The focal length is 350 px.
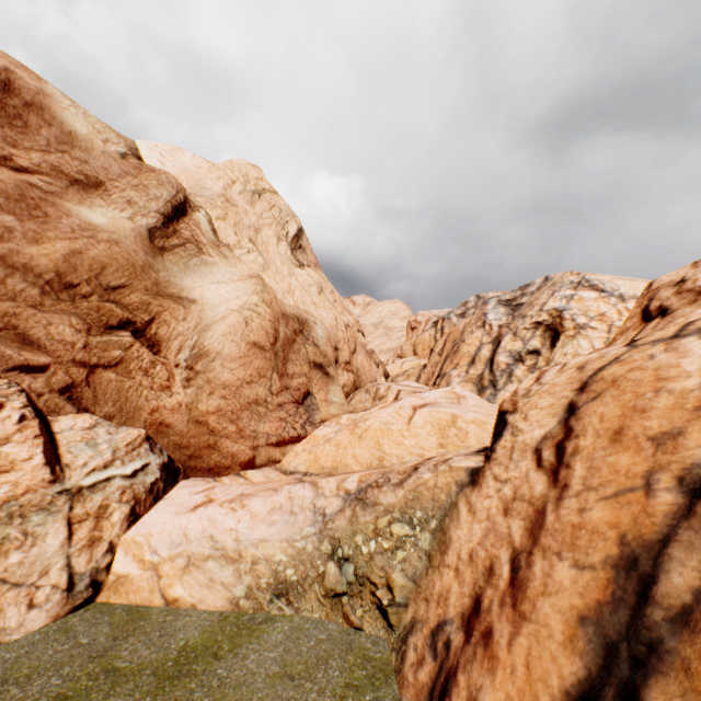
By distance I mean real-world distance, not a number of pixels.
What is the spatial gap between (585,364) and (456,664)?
538 cm

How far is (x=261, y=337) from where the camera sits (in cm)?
1213

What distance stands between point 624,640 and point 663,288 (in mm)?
8183

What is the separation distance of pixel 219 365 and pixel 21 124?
8.91 metres

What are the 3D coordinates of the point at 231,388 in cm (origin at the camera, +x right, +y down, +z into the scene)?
(-387, 123, 1142)

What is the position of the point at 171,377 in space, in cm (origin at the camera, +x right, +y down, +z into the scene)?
(-537, 81, 1052)

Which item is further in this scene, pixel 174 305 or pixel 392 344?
pixel 392 344

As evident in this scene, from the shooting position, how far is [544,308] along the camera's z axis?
22906mm

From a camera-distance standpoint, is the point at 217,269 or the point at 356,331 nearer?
the point at 217,269

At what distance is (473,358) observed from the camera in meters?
25.5

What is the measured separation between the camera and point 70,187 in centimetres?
1054

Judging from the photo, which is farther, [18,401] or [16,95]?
[16,95]

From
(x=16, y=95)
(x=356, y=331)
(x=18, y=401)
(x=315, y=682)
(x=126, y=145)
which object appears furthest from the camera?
(x=356, y=331)

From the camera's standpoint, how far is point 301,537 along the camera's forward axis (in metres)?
8.10

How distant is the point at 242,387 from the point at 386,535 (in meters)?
6.60

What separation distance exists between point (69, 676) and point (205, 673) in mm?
2057

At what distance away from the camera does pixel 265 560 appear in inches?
307

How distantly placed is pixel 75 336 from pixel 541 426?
37.6ft

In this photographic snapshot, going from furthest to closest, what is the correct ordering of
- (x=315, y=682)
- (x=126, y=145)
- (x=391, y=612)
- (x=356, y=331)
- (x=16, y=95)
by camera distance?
1. (x=356, y=331)
2. (x=126, y=145)
3. (x=16, y=95)
4. (x=391, y=612)
5. (x=315, y=682)

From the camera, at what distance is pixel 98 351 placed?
31.8ft

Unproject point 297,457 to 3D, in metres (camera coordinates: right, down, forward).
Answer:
(-1.93, 3.89, 12.76)

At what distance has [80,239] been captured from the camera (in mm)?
10016

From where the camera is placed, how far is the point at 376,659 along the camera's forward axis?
6.24 metres
